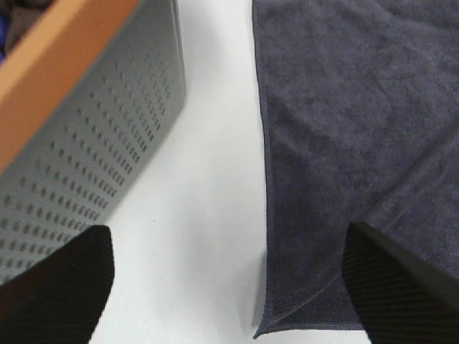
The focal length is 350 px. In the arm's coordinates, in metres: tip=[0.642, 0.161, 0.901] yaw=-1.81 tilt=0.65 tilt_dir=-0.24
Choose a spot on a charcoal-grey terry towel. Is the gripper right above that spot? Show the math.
Charcoal-grey terry towel: pixel (359, 74)
Going straight down, the gripper lands at: (223, 256)
Error right in the image: about 0.133 m
Error up in the image: about 0.175 m
Image right, in the arm's axes = (cos(yaw), sin(yaw)) = (cos(-1.81), sin(-1.81)) = (-0.237, -0.972)
Image up, in the arm's axes = (-sin(yaw), cos(yaw)) = (0.972, -0.237)
Move = error right * image right + error up * image up = 0.133 * (-0.237, -0.972) + 0.175 * (0.972, -0.237) = (0.139, -0.171) m
New position = tip + move = (0.642, 0.161) + (0.139, -0.171) = (0.781, -0.010) m
Length of the move = sqrt(0.139^2 + (-0.171)^2) = 0.220 m
Lined up (within 0.02 m)? 0.220 >= 0.02, so no
